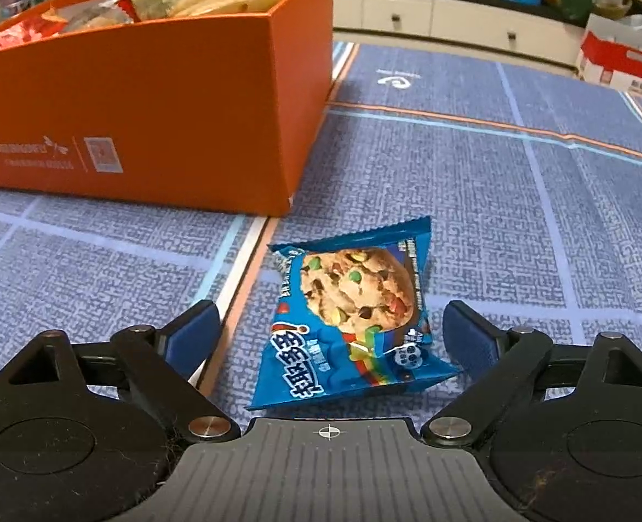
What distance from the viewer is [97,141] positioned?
0.580ft

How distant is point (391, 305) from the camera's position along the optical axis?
0.444 feet

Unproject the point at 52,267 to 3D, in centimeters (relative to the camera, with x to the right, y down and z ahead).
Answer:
(-13.8, 0.7, 17.8)

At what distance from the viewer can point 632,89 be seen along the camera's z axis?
0.916 metres

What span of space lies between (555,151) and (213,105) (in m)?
0.223

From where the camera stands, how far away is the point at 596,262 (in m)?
0.173

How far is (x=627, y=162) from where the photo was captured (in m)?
0.233

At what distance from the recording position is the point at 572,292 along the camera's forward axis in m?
0.162

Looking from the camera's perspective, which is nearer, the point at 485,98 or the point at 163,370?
the point at 163,370

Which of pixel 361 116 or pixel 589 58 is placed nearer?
pixel 361 116

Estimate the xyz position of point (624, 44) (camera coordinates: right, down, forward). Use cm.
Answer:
(96.1, -65.4, 88.6)

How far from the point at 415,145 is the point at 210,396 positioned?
0.186m

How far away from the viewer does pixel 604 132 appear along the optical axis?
0.857 feet

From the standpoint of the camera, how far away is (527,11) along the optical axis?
98.9 cm

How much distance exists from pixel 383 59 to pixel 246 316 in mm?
285

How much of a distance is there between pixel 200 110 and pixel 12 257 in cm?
14.2

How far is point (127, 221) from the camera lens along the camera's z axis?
200 mm

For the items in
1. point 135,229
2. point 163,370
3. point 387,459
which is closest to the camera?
point 387,459

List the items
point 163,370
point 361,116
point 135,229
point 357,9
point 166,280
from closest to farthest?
point 163,370
point 166,280
point 135,229
point 361,116
point 357,9

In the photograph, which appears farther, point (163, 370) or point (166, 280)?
point (166, 280)

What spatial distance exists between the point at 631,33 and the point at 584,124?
1.129 meters

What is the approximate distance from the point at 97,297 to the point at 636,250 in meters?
0.276

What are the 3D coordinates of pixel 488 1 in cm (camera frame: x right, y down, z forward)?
(53.1, -80.7, 102.3)
